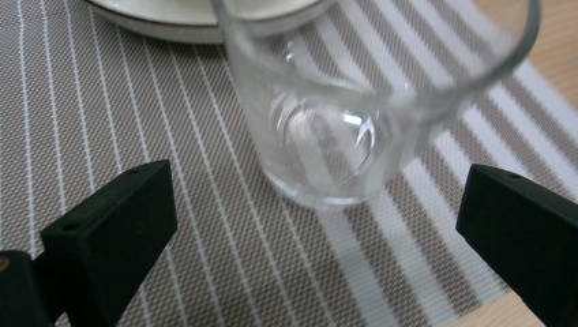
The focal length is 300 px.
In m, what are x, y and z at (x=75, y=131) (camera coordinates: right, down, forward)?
(-0.105, -0.016, 0.145)

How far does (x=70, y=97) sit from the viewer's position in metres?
0.15

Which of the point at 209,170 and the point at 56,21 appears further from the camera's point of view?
the point at 56,21

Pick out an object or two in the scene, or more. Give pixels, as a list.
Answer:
- glass (341, 115)

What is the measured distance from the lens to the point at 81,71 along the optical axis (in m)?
0.16

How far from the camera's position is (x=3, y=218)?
0.13 meters

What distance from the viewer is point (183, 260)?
0.12m

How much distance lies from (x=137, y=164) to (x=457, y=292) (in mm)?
149

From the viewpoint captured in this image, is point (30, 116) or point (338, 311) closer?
point (338, 311)

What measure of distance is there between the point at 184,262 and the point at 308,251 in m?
0.05

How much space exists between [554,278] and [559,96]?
147mm

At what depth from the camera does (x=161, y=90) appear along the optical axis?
15.6 centimetres

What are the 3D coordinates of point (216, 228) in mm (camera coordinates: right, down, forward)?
(-31, 28, 126)

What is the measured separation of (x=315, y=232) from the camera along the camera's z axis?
127 millimetres

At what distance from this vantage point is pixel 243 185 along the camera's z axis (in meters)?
0.14

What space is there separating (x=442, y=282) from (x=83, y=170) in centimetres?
16.5

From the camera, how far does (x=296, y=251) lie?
123 millimetres
